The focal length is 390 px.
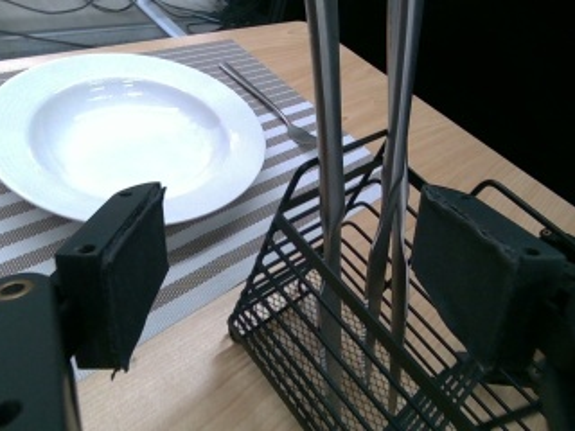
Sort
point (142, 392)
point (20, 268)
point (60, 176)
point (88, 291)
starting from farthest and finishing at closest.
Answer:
point (60, 176) > point (20, 268) > point (142, 392) > point (88, 291)

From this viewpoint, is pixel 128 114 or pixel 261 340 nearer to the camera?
pixel 261 340

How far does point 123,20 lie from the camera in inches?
67.74

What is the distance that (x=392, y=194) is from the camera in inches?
6.93

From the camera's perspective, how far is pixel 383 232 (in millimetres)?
177

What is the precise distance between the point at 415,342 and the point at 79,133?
30.9cm

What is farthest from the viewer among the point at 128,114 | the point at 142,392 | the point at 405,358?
the point at 128,114

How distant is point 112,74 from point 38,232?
16.6cm

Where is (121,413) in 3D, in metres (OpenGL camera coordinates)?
(-0.088, -0.105, -0.200)

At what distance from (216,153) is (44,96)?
14.5 cm

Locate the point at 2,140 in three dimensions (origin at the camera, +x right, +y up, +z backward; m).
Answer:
(-0.195, 0.051, -0.253)

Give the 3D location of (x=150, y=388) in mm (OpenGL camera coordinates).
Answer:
(-77, -97, -212)

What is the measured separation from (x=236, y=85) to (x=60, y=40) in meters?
1.457

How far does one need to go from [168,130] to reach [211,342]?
0.652ft

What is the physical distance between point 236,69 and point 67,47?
1.371m

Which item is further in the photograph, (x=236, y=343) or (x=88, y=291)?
(x=236, y=343)

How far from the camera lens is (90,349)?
7.4cm

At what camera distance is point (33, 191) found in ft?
0.766

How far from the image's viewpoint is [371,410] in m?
0.241

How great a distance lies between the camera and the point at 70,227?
26.3cm

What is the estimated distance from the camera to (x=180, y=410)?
0.210m

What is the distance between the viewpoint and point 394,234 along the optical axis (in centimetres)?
18.4

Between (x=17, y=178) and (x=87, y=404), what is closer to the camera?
(x=87, y=404)
